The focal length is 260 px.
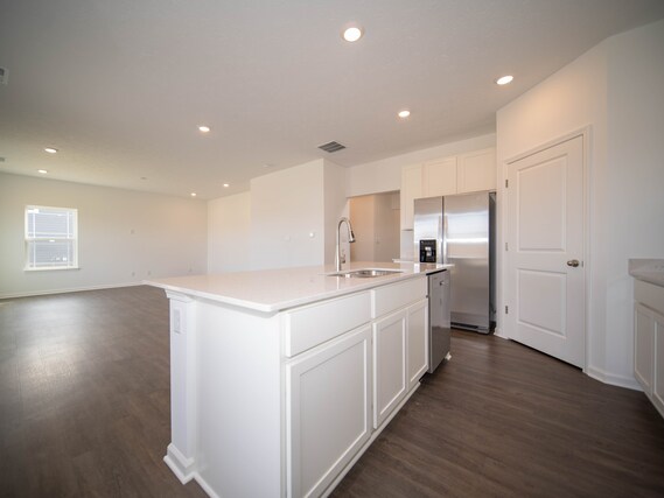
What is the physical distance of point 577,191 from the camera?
8.23ft

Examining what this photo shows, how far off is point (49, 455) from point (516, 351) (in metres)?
3.77

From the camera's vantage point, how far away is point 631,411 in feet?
6.17

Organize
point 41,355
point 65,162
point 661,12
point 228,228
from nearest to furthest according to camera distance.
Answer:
point 661,12 → point 41,355 → point 65,162 → point 228,228

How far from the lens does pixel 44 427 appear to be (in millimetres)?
1556

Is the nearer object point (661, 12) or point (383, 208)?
point (661, 12)

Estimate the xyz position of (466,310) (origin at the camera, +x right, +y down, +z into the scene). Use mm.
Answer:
(1755, 821, 3599)

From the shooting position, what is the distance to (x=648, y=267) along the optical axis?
2123 millimetres

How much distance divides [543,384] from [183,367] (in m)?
2.65

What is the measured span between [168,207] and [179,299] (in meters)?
8.13

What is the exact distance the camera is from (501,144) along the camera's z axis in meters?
3.29

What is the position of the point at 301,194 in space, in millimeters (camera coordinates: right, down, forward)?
(-636, -1096, 5245)

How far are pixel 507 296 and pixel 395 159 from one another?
296cm

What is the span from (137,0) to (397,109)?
8.37 feet

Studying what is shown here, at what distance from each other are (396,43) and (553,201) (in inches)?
82.5

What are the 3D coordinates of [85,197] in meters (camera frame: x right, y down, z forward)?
(-6.32, -1.31, 6.35)

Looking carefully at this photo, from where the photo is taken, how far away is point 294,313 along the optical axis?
999 mm

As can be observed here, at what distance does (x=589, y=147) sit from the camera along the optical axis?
239 centimetres

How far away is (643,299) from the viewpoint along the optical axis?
1940 millimetres

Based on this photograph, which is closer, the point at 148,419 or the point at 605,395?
the point at 148,419

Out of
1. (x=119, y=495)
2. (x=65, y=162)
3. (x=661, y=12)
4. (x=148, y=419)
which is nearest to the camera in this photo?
(x=119, y=495)

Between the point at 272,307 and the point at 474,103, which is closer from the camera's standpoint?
the point at 272,307

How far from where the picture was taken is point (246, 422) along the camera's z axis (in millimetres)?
1044
